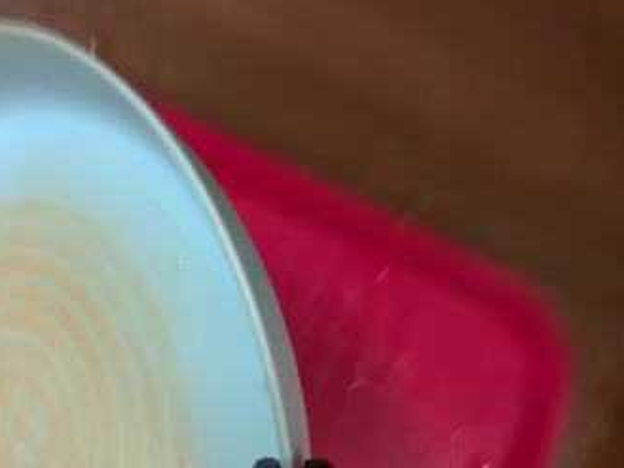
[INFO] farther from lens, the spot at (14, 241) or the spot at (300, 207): spot at (300, 207)
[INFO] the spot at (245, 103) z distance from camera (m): 0.268
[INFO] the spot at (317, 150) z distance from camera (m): 0.273
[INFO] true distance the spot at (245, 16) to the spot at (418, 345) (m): 0.164
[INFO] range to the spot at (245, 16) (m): 0.275
